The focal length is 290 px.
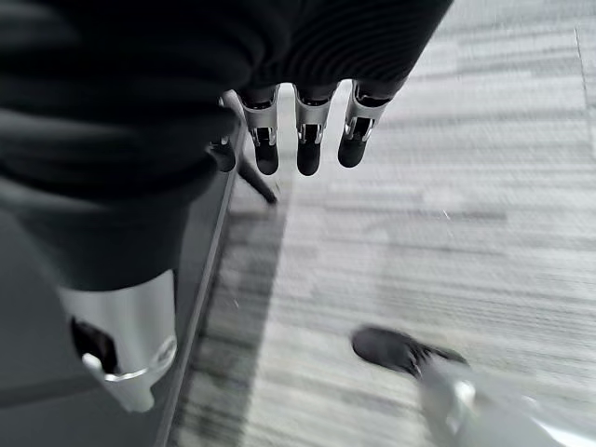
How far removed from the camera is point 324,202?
673 millimetres

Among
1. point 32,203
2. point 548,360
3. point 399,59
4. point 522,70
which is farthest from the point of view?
point 522,70

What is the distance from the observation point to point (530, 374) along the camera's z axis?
47.6 cm

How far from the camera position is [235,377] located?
2.115ft

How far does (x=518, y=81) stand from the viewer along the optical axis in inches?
23.11

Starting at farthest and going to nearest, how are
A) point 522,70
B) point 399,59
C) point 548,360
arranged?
point 522,70 > point 548,360 > point 399,59

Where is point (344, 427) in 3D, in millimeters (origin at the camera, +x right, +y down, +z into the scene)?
(112, 356, 549)

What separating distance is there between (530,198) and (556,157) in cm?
9.0

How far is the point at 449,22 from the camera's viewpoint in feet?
2.186

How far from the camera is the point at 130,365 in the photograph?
0.076 metres

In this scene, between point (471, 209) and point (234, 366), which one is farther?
point (234, 366)

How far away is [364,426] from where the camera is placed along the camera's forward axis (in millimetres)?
539

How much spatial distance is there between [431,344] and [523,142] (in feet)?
1.370

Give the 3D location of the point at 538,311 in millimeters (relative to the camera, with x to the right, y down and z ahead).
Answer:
(428, 125, 492)

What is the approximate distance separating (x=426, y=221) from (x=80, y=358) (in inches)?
24.20

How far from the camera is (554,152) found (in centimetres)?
53.7

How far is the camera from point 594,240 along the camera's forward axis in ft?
1.597

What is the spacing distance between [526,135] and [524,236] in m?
0.198

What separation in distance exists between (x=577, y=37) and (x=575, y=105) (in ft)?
0.515

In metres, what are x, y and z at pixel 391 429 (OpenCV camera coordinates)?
(0.191, 0.342, 0.523)

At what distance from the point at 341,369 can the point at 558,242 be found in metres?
0.443

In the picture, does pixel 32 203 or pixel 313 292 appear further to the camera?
pixel 313 292
